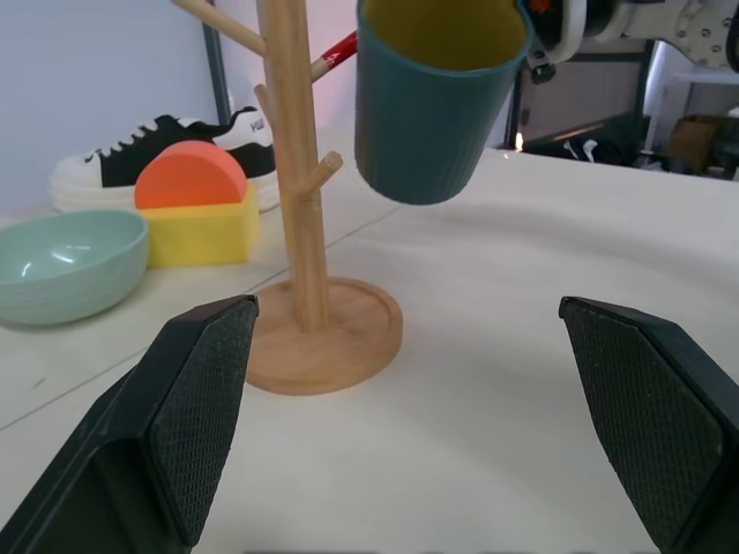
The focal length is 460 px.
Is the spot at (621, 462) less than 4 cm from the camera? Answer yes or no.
No.
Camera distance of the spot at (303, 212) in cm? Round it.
27
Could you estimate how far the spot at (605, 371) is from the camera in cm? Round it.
8
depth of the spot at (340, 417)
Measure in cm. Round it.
27
